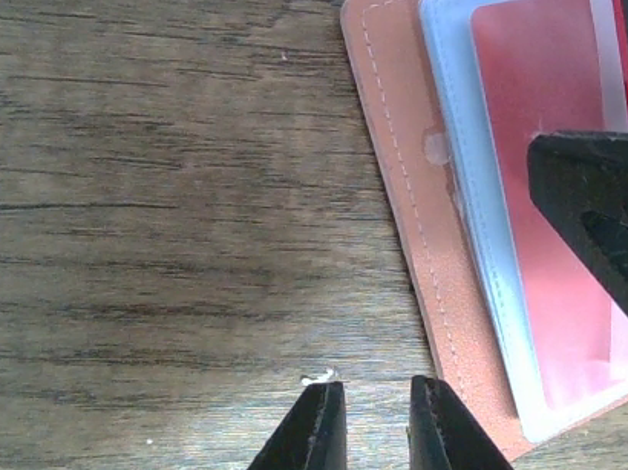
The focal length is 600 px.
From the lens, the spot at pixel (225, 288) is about 0.118 m away.
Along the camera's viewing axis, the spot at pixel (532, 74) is 0.112 m out.
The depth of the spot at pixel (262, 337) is 0.121 m.
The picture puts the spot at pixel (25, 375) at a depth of 0.113 m.
